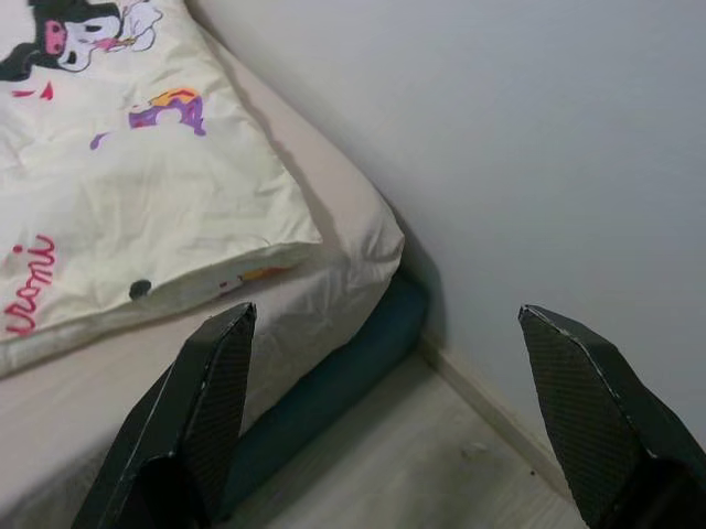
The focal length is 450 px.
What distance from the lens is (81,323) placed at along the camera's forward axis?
39.1cm

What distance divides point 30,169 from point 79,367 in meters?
0.214

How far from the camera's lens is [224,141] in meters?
0.455

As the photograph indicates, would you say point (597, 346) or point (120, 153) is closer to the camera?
point (597, 346)

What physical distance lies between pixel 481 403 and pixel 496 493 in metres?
0.135

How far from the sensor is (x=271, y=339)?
456 mm

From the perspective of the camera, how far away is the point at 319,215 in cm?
49.2

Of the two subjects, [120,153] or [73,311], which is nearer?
[73,311]

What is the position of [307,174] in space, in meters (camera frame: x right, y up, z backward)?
(-0.053, 0.103, -0.522)

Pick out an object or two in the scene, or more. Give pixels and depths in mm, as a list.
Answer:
- wooden floor (419, 464): 752 mm

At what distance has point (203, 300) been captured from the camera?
0.433 m

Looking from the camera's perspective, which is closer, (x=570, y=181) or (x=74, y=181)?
(x=570, y=181)

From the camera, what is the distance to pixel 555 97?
0.319 meters

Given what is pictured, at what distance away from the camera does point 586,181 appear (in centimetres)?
33.9

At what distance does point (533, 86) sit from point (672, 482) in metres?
0.320

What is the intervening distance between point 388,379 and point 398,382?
0.062 ft

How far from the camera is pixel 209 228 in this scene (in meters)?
0.411

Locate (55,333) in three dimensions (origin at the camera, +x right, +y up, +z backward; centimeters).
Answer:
(-25.6, -6.0, -38.5)
